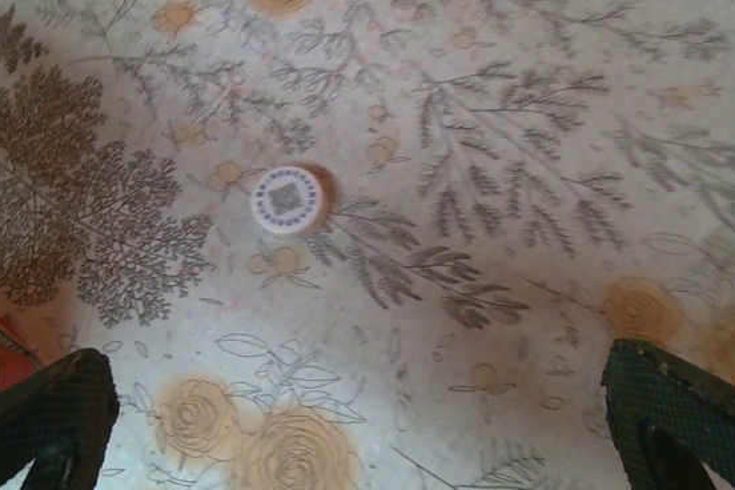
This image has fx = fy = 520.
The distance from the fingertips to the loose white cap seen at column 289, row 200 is 11.8 cm.
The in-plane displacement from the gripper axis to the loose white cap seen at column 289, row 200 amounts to 2.6 cm left and 2.3 cm down.
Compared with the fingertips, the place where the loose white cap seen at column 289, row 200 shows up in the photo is higher.
